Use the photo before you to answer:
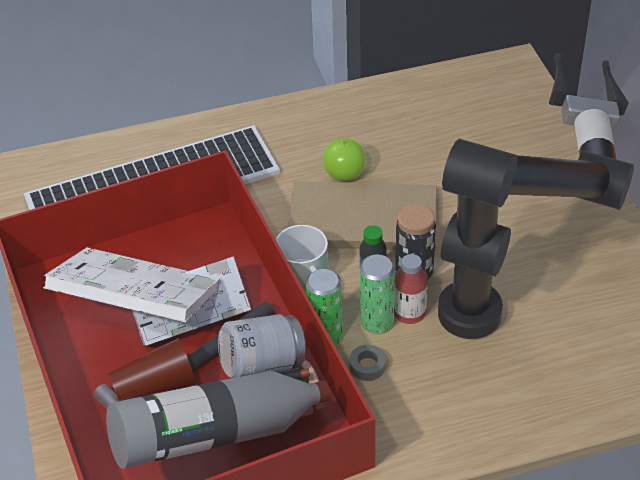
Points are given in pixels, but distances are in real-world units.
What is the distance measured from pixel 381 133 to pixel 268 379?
0.714 metres

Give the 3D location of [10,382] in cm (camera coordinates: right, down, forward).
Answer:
(-76.7, 35.3, 310.4)

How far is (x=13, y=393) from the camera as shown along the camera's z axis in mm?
3080

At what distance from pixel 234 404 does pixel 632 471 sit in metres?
1.480

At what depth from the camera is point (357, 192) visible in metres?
2.168

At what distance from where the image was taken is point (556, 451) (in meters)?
1.818

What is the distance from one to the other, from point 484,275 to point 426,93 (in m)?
0.590

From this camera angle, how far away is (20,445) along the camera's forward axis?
297.5cm

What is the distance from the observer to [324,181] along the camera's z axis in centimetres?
221.8

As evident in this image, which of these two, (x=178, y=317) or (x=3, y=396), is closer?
(x=178, y=317)

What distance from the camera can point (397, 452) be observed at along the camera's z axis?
5.989ft

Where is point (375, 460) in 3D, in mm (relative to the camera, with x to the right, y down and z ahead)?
(80, 316, 1796)

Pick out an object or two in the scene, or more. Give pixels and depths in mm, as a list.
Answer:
- jar (416,236): 1963 mm
- box (355,209): 2139 mm

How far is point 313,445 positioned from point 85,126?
7.379 feet

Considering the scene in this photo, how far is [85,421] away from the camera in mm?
1876

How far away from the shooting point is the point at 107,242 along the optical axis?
212.8cm

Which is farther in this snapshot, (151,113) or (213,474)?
(151,113)

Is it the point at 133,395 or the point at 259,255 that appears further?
the point at 259,255
